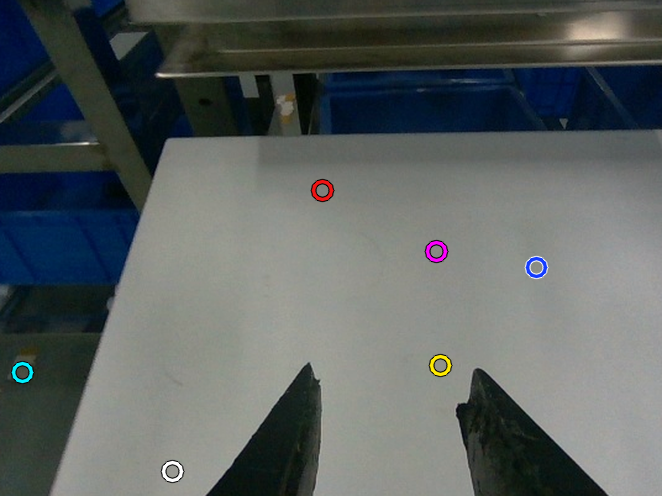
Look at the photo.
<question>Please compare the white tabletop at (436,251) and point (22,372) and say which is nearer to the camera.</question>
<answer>white tabletop at (436,251)</answer>
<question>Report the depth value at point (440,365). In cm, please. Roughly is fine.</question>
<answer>29</answer>
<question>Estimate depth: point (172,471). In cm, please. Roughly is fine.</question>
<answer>26</answer>
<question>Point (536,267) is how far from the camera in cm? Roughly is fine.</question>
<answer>32</answer>
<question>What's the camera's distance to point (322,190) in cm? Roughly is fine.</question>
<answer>38</answer>
